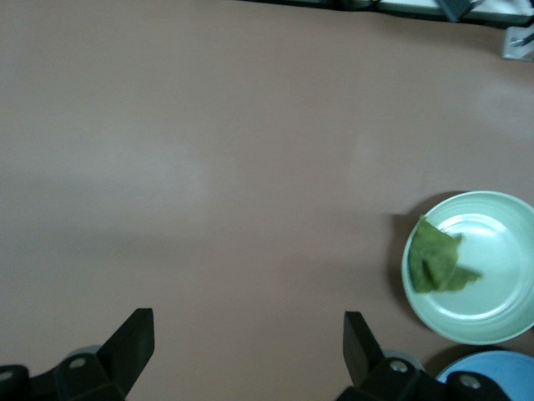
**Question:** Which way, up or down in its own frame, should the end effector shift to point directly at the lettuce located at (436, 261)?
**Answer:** Down

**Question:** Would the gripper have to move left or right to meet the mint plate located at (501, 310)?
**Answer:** Right

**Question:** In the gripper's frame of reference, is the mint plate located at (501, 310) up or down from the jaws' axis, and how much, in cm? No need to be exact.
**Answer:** Down 10 centimeters

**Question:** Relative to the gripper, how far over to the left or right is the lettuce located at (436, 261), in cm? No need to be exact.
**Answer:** Right 22 centimeters

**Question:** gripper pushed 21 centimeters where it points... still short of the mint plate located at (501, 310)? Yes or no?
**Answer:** Yes

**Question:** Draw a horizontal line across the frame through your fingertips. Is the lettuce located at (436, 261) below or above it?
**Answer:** Above

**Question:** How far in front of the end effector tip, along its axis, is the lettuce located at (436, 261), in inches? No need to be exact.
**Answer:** Around 10 inches

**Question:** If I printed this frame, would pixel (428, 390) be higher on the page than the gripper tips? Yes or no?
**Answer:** No

